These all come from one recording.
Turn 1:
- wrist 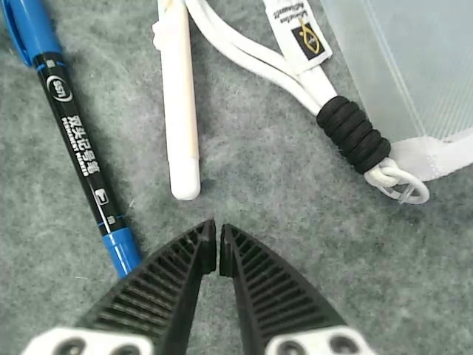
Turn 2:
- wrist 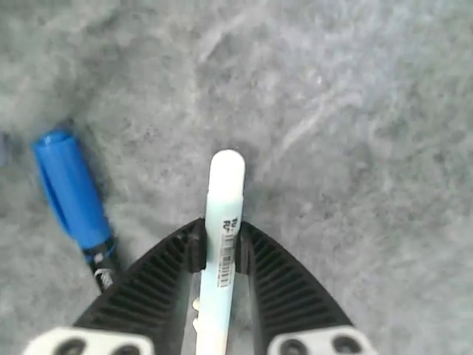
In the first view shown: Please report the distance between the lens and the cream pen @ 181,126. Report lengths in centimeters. It's 14.4 cm away.
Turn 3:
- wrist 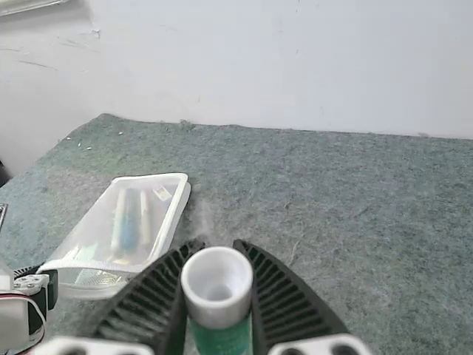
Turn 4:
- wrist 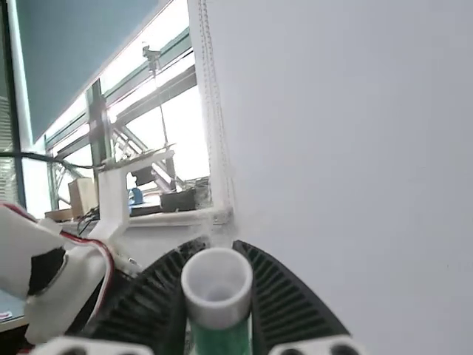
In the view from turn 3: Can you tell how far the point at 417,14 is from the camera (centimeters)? Around 40.4 cm.
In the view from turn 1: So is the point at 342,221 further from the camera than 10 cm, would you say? yes
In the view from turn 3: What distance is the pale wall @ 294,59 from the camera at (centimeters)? It's about 49.7 cm away.
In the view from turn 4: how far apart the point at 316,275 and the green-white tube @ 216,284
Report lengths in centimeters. The distance is about 47.0 cm.
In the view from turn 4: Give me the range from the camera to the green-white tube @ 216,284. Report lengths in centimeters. Its depth is about 11.1 cm.
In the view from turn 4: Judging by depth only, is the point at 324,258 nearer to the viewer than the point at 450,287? no
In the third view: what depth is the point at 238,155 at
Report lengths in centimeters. 55.3 cm or so.
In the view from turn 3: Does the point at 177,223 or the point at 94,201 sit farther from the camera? My answer is the point at 94,201.
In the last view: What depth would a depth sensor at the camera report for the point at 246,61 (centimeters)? Somewhere near 62.7 cm.
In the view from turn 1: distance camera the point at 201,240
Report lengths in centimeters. It's 11.7 cm away.
